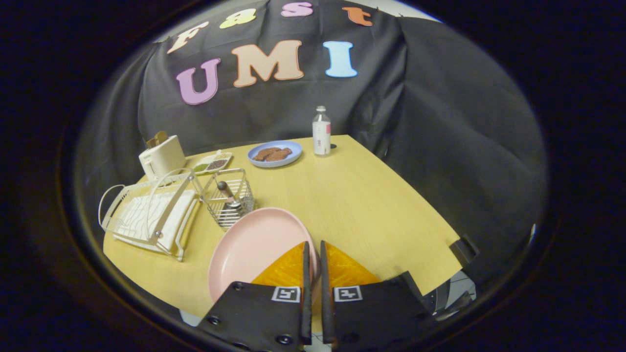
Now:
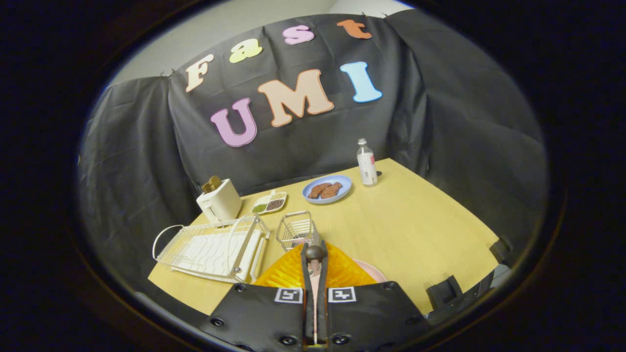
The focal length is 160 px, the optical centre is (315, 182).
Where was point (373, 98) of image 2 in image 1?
[346, 75]
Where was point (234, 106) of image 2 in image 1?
[202, 65]
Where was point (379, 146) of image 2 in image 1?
[340, 121]
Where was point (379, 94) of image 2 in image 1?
[354, 73]
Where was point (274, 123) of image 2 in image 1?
[236, 83]
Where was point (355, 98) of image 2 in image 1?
[327, 71]
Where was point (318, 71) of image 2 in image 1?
[299, 42]
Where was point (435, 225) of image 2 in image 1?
[388, 206]
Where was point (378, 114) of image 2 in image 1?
[347, 91]
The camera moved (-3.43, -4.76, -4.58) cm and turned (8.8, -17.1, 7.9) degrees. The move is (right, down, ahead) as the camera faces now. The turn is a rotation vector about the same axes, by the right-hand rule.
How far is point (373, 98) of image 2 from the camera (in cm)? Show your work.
In image 1: (346, 75)
Lens distortion: too large to triangulate
Depth: about 72.0 cm
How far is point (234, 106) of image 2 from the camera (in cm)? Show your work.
In image 1: (202, 65)
Lens distortion: too large to triangulate
Depth: about 75.8 cm
